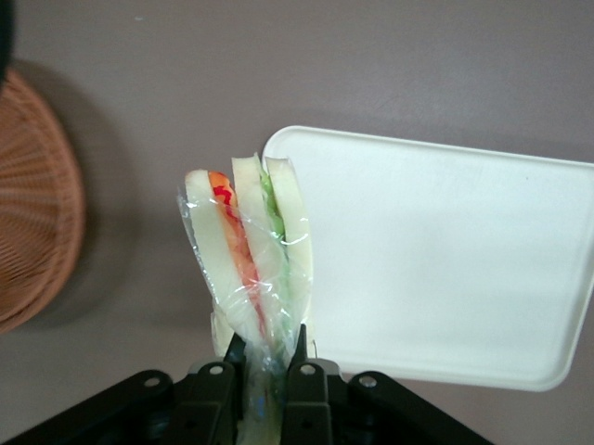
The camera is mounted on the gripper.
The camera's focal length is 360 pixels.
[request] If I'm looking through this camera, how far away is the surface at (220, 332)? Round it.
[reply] About 16 centimetres
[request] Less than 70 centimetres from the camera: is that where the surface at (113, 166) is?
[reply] Yes
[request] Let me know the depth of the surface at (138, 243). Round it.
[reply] About 39 centimetres
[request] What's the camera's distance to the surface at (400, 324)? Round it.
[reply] About 41 centimetres
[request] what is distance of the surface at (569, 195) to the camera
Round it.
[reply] About 39 centimetres
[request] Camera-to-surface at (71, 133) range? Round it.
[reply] About 37 centimetres
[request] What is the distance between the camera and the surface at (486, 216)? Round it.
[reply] About 39 centimetres
